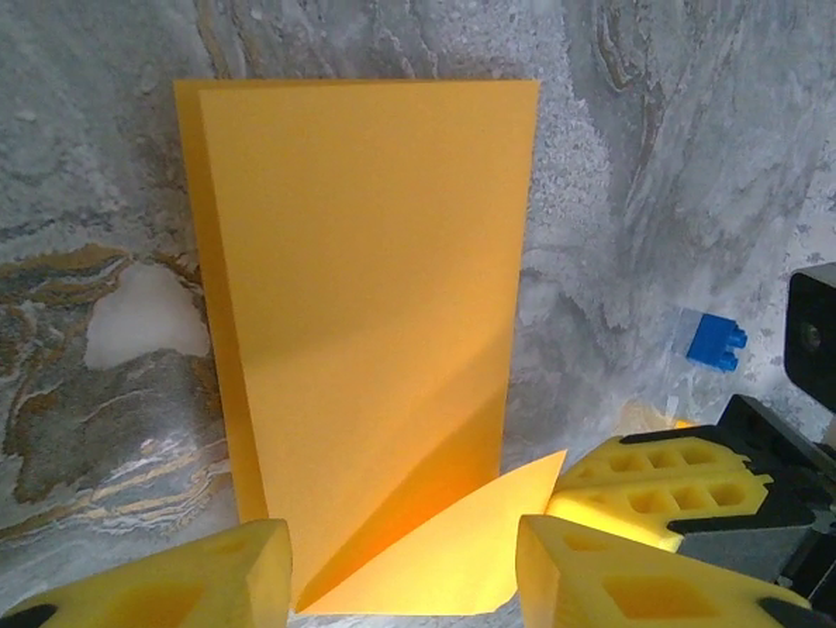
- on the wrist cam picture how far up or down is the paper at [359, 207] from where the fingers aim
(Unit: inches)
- That's 1.9 inches up, gripper frame.
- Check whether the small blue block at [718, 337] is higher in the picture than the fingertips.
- Yes.
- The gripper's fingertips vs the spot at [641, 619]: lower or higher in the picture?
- The gripper's fingertips are higher in the picture.
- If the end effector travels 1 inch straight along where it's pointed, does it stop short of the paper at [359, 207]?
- Yes
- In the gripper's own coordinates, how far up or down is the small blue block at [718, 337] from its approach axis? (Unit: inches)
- It's 3.0 inches down.
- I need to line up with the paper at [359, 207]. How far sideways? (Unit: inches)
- Around 0.3 inches left.
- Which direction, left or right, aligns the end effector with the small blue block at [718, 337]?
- Hmm, right.
